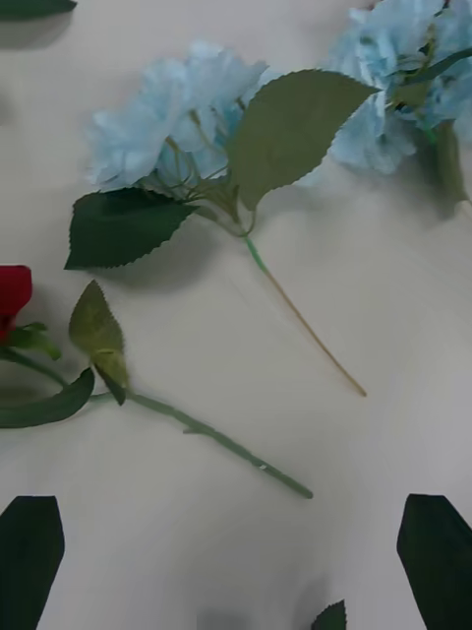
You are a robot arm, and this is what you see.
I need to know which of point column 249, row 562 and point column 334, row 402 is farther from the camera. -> point column 334, row 402
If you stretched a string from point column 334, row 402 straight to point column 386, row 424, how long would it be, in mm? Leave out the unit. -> 62
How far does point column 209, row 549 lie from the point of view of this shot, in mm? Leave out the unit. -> 267
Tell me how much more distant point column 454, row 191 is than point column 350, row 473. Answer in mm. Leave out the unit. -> 85
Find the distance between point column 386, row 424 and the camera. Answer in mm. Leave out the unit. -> 346
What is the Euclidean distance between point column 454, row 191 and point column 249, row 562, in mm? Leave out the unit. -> 406
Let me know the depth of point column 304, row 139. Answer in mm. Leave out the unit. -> 257
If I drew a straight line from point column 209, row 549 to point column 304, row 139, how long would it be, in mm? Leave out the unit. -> 289
